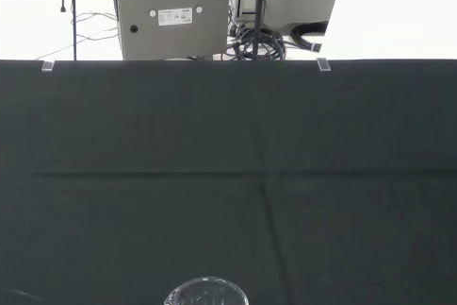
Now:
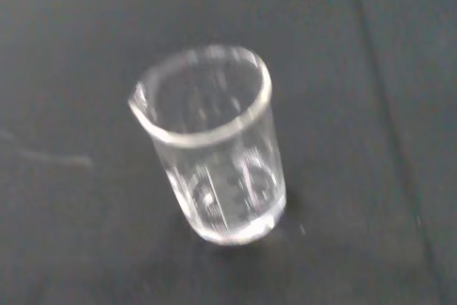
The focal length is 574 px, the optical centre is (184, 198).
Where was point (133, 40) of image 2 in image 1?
[129, 240]
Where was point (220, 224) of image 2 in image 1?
out of view
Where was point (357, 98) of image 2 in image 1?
out of view
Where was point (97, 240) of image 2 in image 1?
out of view
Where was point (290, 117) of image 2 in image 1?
out of view
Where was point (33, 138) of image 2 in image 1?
[58, 303]
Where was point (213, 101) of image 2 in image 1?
out of view
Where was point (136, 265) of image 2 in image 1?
out of view
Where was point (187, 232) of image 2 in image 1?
out of view
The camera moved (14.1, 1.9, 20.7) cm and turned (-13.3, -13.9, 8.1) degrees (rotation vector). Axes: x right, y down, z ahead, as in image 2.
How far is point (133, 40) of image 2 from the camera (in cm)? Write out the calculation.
In image 1: (129, 240)
Lens distortion: small
Without the rotation = (129, 240) rotated by (13.3, 13.9, -8.1) degrees = (266, 103)
Parallax in x = 266 - 133 = 133 px
Pixels from centre = 266 - 184 = 82 px
Depth = (focal length · move right - pixels from centre · move ahead) / parallax = (574 · 14.1 - 82 · 20.7) / 133 = (8093.4 - 1697.4) / 133 = 6396 / 133 = 48.1 cm
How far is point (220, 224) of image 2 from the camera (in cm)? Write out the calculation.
In image 1: out of view, so can't triangulate
Depth by eye ≈ 33.0 cm
